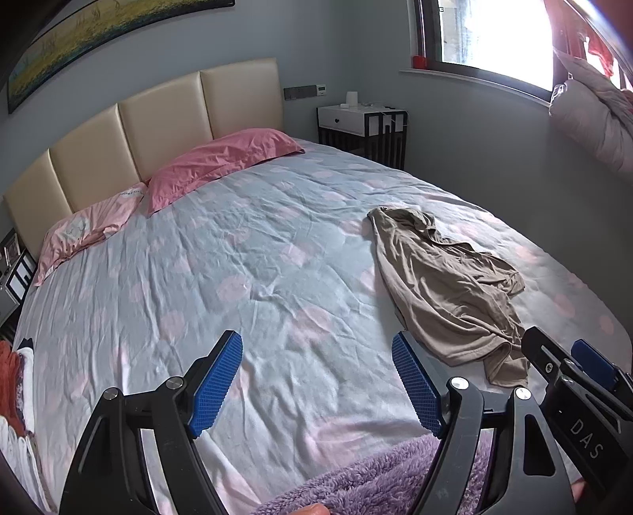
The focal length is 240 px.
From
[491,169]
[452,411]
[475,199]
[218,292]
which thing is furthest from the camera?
[475,199]

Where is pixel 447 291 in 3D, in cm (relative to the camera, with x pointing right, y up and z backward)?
(23.9, -4.2, -39.7)

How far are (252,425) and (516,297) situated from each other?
524 mm

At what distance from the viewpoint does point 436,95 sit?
3.541 feet

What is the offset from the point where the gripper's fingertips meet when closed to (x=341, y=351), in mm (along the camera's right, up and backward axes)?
(37, -87, -213)

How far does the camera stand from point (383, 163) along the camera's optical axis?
1487mm

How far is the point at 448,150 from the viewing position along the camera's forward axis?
124.3 centimetres

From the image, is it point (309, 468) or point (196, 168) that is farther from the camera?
point (196, 168)

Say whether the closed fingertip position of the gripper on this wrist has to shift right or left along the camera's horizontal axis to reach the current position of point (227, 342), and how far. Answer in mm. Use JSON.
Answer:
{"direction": "left", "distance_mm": 38}

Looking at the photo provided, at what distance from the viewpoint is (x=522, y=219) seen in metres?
1.027

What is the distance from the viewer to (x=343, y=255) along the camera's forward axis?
1.631 feet

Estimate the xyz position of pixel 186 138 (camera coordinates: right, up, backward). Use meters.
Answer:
(-0.707, 0.706, -1.047)

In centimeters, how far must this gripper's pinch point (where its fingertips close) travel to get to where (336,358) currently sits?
23.0

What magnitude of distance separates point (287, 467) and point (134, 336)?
0.392m

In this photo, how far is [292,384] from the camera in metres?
0.314

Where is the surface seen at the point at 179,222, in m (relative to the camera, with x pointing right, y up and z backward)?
(-0.444, 0.147, -0.692)

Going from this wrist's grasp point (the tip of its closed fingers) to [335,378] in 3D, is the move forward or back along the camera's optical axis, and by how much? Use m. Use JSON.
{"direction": "forward", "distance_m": 0.187}

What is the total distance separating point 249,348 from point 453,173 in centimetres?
154.9

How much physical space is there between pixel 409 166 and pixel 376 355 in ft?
5.282

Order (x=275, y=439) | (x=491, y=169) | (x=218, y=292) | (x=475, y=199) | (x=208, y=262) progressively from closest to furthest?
1. (x=275, y=439)
2. (x=218, y=292)
3. (x=208, y=262)
4. (x=491, y=169)
5. (x=475, y=199)

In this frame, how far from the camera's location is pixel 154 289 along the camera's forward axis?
481 millimetres

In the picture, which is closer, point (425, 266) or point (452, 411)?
point (452, 411)

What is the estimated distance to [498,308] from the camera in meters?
0.339

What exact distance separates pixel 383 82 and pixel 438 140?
57.9cm

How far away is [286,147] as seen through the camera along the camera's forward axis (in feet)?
3.262

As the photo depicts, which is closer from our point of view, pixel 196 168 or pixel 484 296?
pixel 484 296

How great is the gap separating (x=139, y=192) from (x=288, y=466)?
4.145 ft
